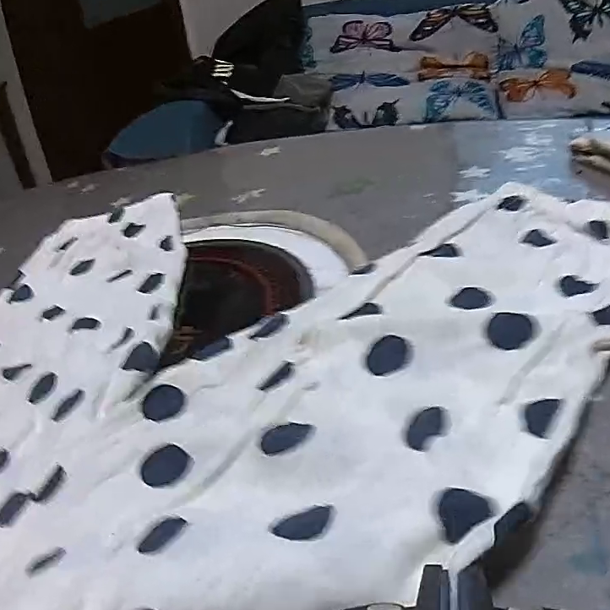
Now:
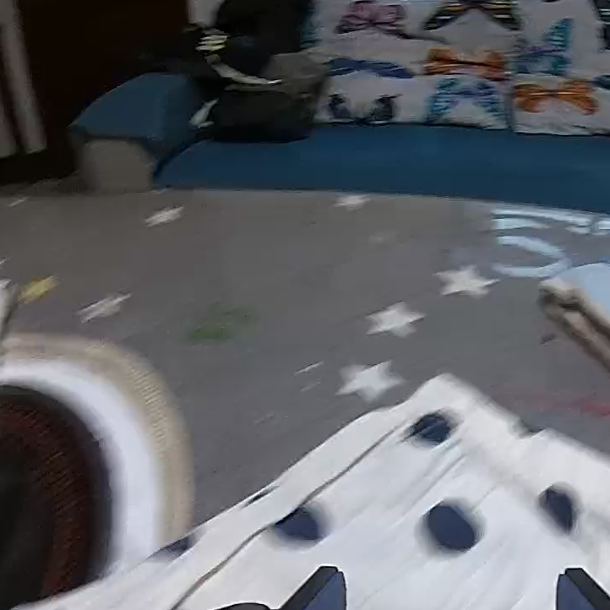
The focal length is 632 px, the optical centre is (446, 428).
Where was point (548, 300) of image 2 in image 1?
[576, 151]
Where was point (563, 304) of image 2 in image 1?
[586, 152]
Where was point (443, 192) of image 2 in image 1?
hidden
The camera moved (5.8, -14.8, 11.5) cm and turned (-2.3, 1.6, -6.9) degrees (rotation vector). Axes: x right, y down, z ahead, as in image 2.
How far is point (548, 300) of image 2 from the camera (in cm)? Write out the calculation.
Same point in image 1: (576, 151)
Lens distortion: too large to triangulate
Estimated depth ~ 32.3 cm
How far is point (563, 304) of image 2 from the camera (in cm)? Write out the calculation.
Same point in image 1: (586, 152)
Lens distortion: too large to triangulate
Estimated depth ~ 31.3 cm
